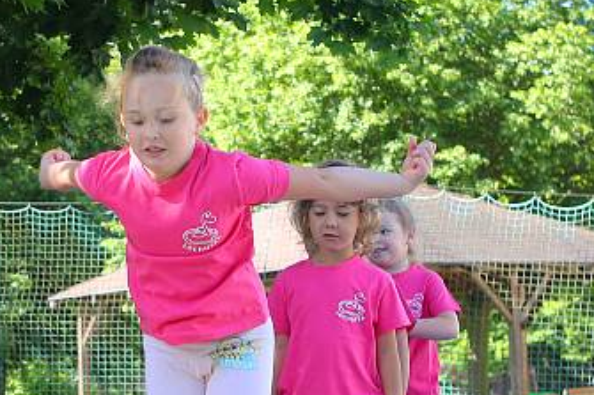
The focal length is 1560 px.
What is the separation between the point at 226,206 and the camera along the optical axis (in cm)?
474

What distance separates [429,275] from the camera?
679 centimetres

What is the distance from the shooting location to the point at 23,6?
942cm

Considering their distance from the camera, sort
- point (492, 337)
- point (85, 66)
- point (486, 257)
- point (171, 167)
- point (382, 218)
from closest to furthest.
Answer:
point (171, 167), point (382, 218), point (85, 66), point (486, 257), point (492, 337)

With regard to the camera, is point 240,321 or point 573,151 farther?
point 573,151

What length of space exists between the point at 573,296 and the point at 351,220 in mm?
15427

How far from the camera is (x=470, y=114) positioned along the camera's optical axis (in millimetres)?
28575

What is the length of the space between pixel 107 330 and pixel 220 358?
1196 cm

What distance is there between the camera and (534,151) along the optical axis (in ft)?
92.1

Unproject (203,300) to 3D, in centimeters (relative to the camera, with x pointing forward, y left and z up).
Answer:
(481, 29, -32)

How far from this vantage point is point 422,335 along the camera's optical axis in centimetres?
663

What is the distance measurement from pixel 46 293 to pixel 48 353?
0.74 m

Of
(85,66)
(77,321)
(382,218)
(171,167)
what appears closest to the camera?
(171,167)

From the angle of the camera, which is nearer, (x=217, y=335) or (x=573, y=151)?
(x=217, y=335)

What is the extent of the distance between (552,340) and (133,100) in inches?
703

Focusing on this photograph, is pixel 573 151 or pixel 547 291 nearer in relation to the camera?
pixel 547 291

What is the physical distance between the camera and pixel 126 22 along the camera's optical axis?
10.0 meters

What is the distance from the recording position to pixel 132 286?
487cm

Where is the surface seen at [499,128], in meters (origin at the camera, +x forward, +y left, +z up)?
(28.44, -3.62, 1.23)

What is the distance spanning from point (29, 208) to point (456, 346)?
31.1 ft

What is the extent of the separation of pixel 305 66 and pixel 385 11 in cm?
1784

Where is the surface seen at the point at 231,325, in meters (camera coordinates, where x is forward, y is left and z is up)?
(4.78, 0.20, -0.39)

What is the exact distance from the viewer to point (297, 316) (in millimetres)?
5707
